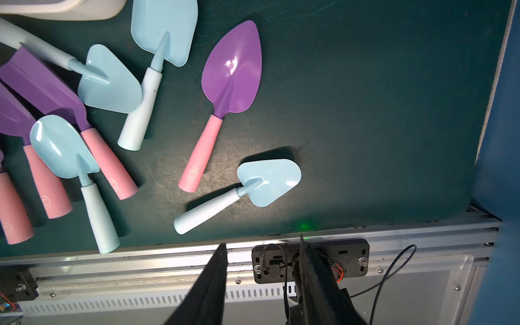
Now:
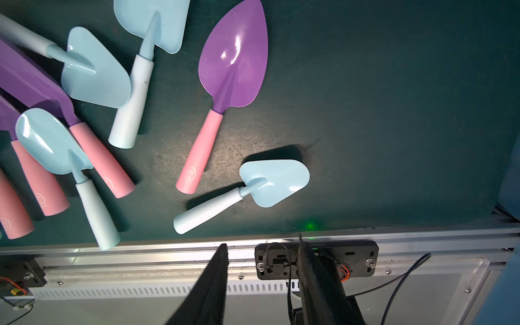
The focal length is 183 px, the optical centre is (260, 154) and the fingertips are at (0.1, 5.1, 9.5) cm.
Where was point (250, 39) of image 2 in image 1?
[246, 54]
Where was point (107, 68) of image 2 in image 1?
[121, 79]
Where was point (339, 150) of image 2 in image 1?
[327, 151]
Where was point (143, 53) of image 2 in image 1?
[153, 66]
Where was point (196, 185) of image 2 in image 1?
[196, 186]
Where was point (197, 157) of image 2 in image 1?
[198, 158]
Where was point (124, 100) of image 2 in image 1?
[135, 106]
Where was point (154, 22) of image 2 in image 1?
[164, 40]
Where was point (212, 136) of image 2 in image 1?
[212, 139]
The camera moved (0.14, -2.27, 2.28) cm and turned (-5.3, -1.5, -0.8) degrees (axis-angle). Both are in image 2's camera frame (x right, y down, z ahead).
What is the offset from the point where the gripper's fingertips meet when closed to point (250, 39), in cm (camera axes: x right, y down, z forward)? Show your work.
Same point in image 1: (246, 54)
Lens distortion: small
With the camera's turn undone = (246, 54) rotated by (5.3, 1.5, 0.8) degrees = (252, 31)
Disparity in y = 31 - 39 = -8 px, too small to triangulate
Depth by eye: about 19.1 cm
Right of the camera: about -1.0 cm
Down from the camera: about -11.1 cm
From the fingertips = (right, down, depth) - fingertips = (-1.0, -11.1, 19.1) - (0.1, 5.1, 9.5) = (-1.1, -16.2, 9.6) cm
Would closing now pinch that exact spot? no
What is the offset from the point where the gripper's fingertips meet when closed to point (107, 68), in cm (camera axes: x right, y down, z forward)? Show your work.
Same point in image 1: (121, 79)
Lens distortion: small
With the camera's turn undone = (121, 79) rotated by (5.3, 1.5, 0.8) degrees = (124, 58)
Disparity in x = 124 - 107 = 17 px
Pixels from centre = 124 - 260 = -136 px
Depth = (focal length * move right - pixels from centre * move ahead) / disparity = (183 * 0.14 - (-136) * 2.28) / 17 = (25.62 - (-310.08)) / 17 = 335.7 / 17 = 19.7 cm
Right of the camera: about -16.5 cm
Down from the camera: about -8.6 cm
From the fingertips = (right, down, depth) - fingertips = (-16.5, -8.6, 19.7) - (0.1, 5.1, 9.5) = (-16.6, -13.7, 10.2) cm
Would closing now pinch that exact spot? no
